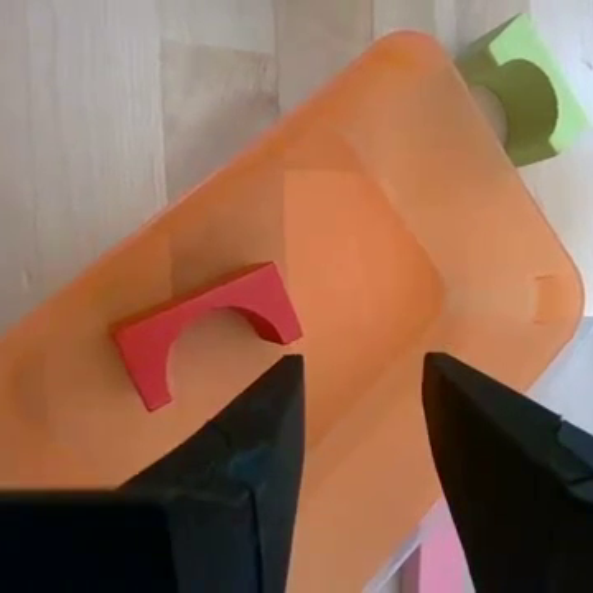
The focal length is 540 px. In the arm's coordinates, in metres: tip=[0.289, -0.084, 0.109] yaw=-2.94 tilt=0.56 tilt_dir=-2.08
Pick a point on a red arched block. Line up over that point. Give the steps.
Red arched block: pixel (249, 290)
Where the gripper would land: (228, 354)
Gap right in the picture ≈ -0.001 m
Gap up in the picture ≈ 0.024 m
Picture right, in the arm's axes = (cos(yaw), sin(yaw)) = (cos(-2.94), sin(-2.94)) = (-0.980, -0.200)
Picture up, in the arm's axes = (-sin(yaw), cos(yaw)) = (0.200, -0.980)
Move = gap right × picture right + gap up × picture up = -0.001 × (-0.980, -0.200) + 0.024 × (0.200, -0.980) = (0.006, -0.023) m
New position = tip + move = (0.289, -0.084) + (0.006, -0.023) = (0.295, -0.107) m
Length of the move = √(0.006² + (-0.023)²) = 0.024 m
Lined up before moving (within 0.02 m)? 0.024 ≥ 0.02, so no
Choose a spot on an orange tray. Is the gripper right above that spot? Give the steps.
Orange tray: pixel (373, 196)
Where the gripper would land: (228, 354)
Gap right in the picture ≈ 0.064 m
Gap up in the picture ≈ 0.070 m
Picture right, in the arm's axes = (cos(yaw), sin(yaw)) = (cos(-2.94), sin(-2.94)) = (-0.980, -0.200)
Picture up, in the arm's axes = (-sin(yaw), cos(yaw)) = (0.200, -0.980)
Move = gap right × picture right + gap up × picture up = 0.064 × (-0.980, -0.200) + 0.070 × (0.200, -0.980) = (-0.049, -0.081) m
New position = tip + move = (0.289, -0.084) + (-0.049, -0.081) = (0.240, -0.165) m
Length of the move = √((-0.049)² + (-0.081)²) = 0.095 m
Lined up (within 0.02 m)? 0.095 ≥ 0.02, so no
